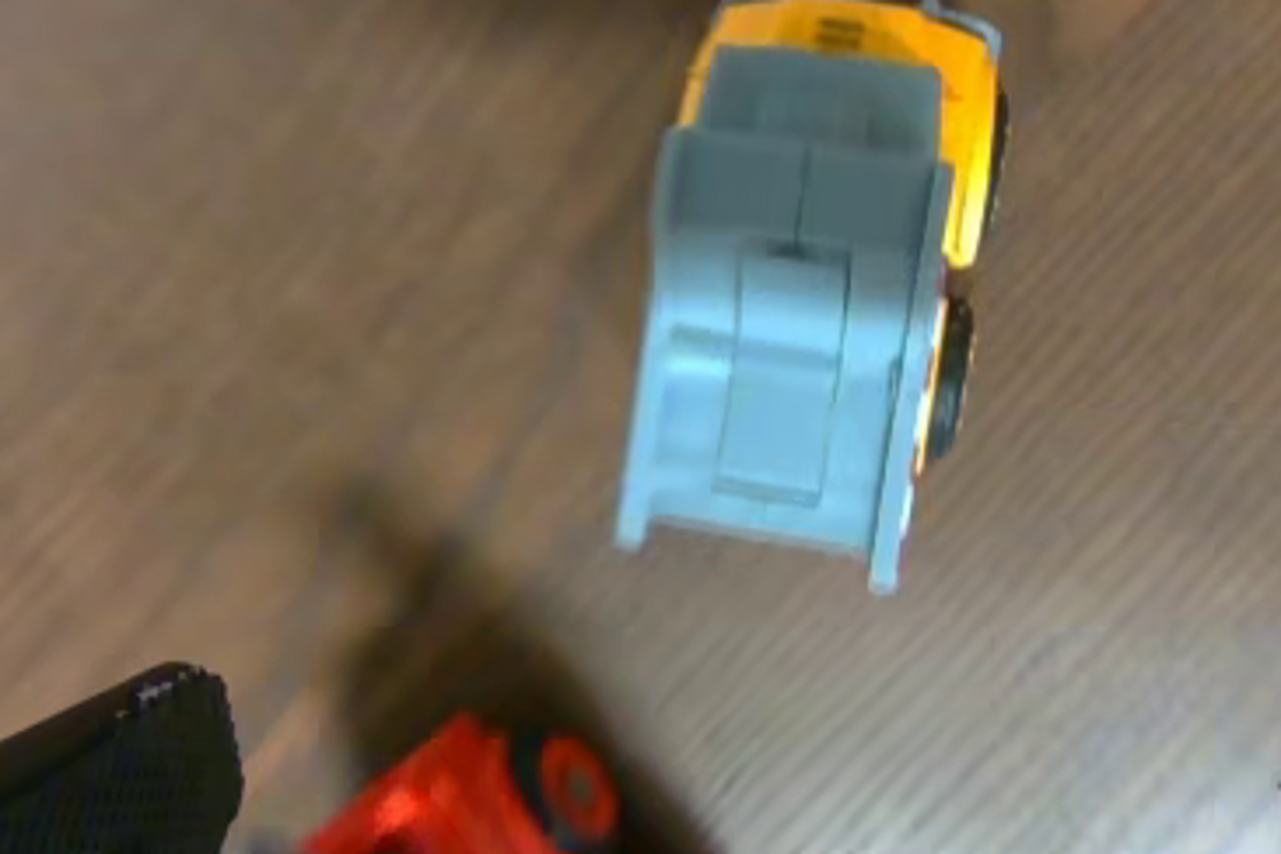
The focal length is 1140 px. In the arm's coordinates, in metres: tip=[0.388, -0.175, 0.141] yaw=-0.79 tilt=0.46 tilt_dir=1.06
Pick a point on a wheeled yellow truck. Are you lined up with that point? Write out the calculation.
Wheeled yellow truck: pixel (820, 257)
Spot straight below the gripper: (850, 529)
Gap right in the picture ≈ -0.001 m
Gap up in the picture ≈ 0.050 m
Picture right, in the arm's axes = (cos(yaw), sin(yaw)) = (cos(-0.79), sin(-0.79)) = (0.704, -0.710)
Picture up, in the arm's axes = (-sin(yaw), cos(yaw)) = (0.710, 0.704)
Move = gap right × picture right + gap up × picture up = -0.001 × (0.704, -0.710) + 0.050 × (0.710, 0.704) = (0.035, 0.036) m
New position = tip + move = (0.388, -0.175) + (0.035, 0.036) = (0.423, -0.139) m
Distance to move = √(0.035² + 0.036²) = 0.050 m
Lined up (within 0.02 m)? 0.050 ≥ 0.02, so no
